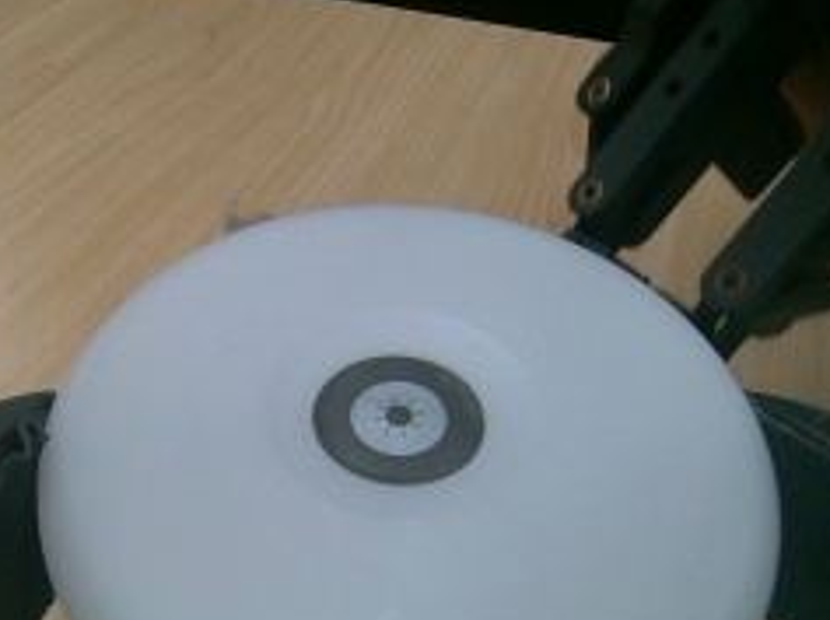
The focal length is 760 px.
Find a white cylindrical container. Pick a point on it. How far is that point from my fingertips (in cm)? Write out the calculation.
Where the fingertips would meet: at (373, 436), depth ~ 11.4 cm
White cylindrical container: at (407, 499), depth ~ 7.0 cm
Forward = object depth - fingertip depth = 7.0 - 11.4 = -4.4 cm
Right of the fingertips ~ 0.0 cm
Down from the fingertips ~ 0.3 cm
Distance = sqrt(forward**2 + right**2 + down**2) = sqrt((-4.4)**2 + 0.0**2 + 0.3**2) = 4.4 cm
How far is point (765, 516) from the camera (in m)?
0.070
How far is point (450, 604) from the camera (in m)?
0.064
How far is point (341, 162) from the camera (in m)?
0.340
